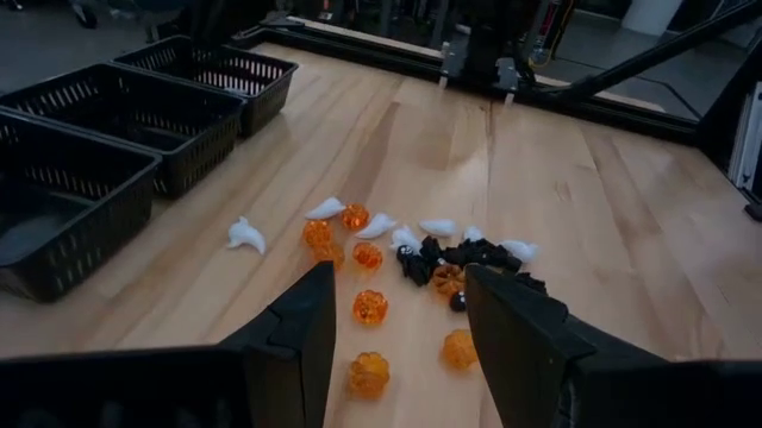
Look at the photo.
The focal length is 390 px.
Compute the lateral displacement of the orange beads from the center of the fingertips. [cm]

1.9 to the left

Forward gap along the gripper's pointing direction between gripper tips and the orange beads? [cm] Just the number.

11.7

